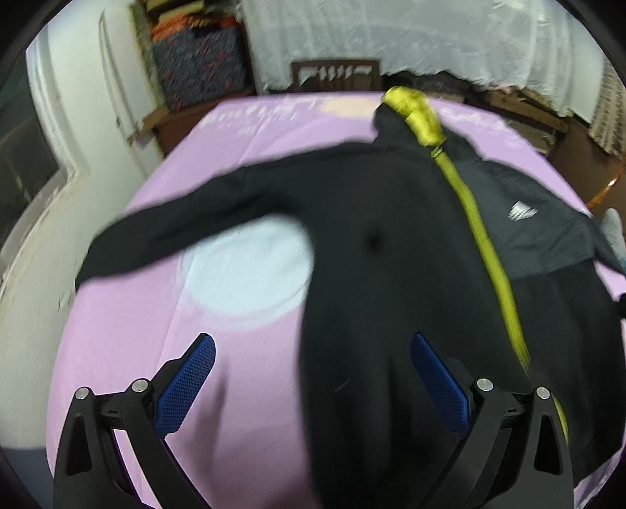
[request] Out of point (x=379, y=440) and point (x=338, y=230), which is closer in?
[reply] point (x=379, y=440)
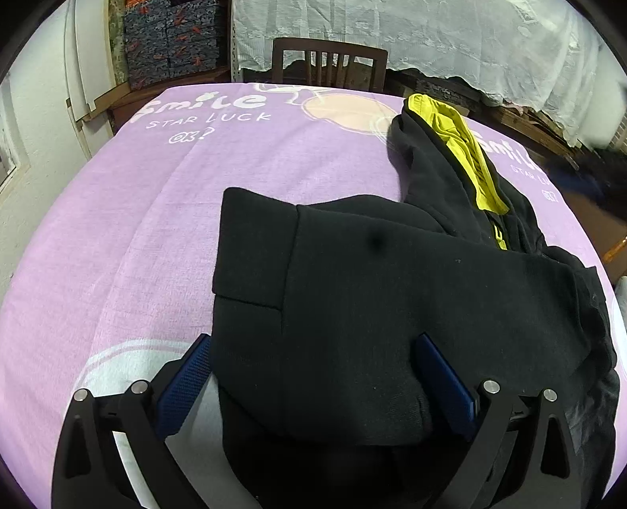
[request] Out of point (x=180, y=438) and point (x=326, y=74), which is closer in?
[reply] point (x=180, y=438)
